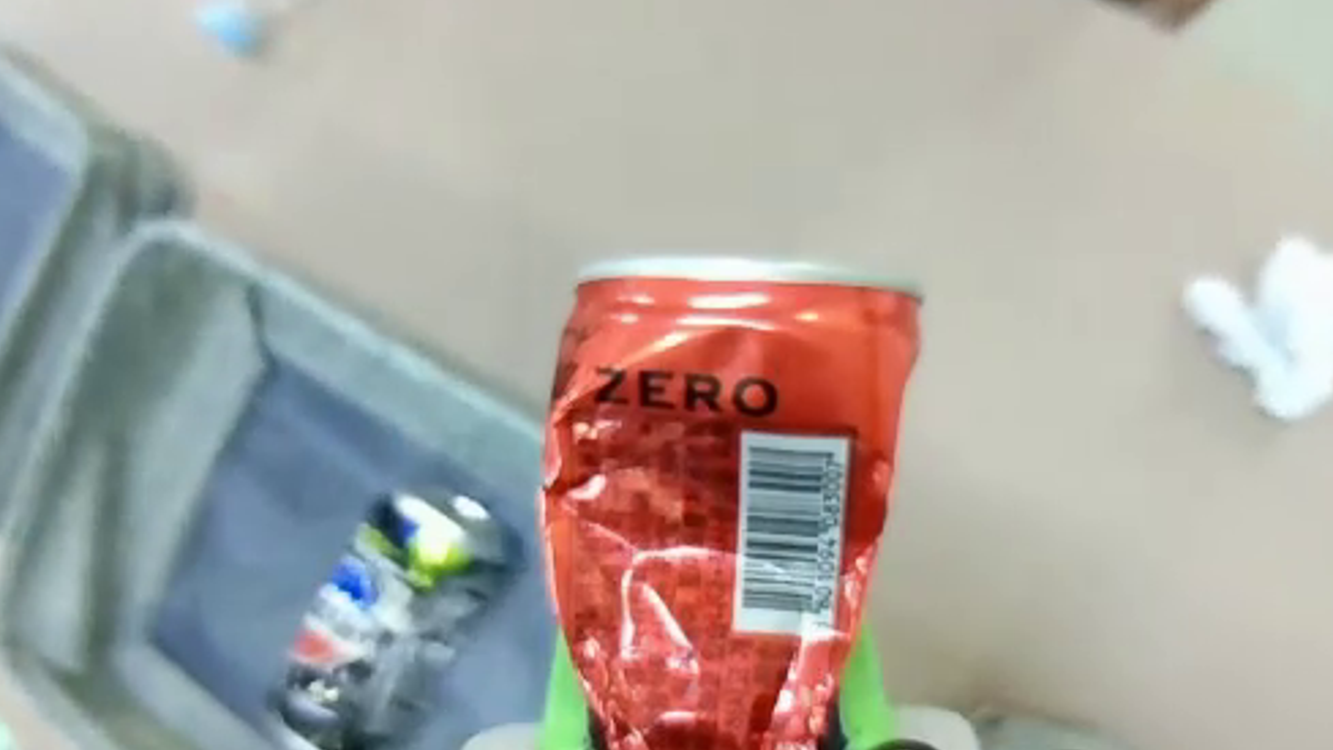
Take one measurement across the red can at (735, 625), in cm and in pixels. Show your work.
True span ≈ 3.6 cm
Edges: (551, 599), (853, 642)
Span in the image = sqrt((853 - 551)^2 + (642 - 599)^2) = 305 px
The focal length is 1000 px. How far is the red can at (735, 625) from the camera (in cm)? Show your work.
Distance from the camera = focal length * true span / span in the image = 1000 * 3.6 / 305 = 11.8 cm
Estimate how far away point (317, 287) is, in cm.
44.5
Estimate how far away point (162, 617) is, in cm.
42.9
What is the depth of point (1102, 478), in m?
0.351
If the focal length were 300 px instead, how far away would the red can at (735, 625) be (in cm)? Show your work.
Distance from the camera = focal length * true span / span in the image = 300 * 3.6 / 305 = 3.5 cm
